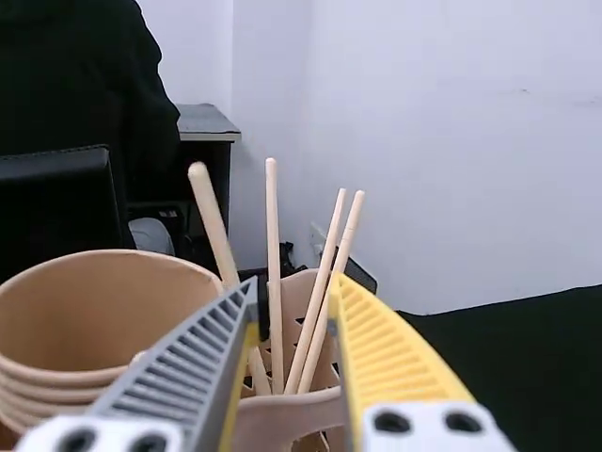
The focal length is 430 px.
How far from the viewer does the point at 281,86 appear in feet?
4.049

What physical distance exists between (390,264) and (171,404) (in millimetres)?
955

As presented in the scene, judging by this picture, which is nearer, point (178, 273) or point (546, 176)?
point (178, 273)

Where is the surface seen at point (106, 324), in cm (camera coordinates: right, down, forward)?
(-7.7, 4.4, 18.0)

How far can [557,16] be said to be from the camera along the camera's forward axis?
0.629m

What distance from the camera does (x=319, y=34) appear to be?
45.44 inches

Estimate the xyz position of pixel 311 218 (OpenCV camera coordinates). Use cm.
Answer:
(6.2, -0.5, 125.8)

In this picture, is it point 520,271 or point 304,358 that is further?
point 520,271

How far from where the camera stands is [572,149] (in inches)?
24.77

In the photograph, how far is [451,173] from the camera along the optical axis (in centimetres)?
82.4

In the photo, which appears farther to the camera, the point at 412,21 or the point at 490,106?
the point at 412,21

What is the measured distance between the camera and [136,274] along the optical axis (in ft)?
0.582

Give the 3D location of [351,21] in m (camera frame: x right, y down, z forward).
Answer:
(0.146, -0.481, 1.039)

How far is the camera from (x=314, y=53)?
1180 mm

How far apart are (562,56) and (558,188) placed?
0.194 m

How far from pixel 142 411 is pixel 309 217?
3.913 feet

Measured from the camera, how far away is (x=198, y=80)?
1278mm

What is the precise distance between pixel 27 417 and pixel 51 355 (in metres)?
0.032

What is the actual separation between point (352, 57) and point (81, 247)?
901 mm

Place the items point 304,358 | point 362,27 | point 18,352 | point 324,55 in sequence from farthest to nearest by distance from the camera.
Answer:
point 324,55 → point 362,27 → point 304,358 → point 18,352

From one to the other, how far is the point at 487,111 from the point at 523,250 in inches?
9.67

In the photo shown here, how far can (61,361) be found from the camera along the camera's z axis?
6.70 inches

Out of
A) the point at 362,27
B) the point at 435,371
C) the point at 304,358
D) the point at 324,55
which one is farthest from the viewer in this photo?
the point at 324,55
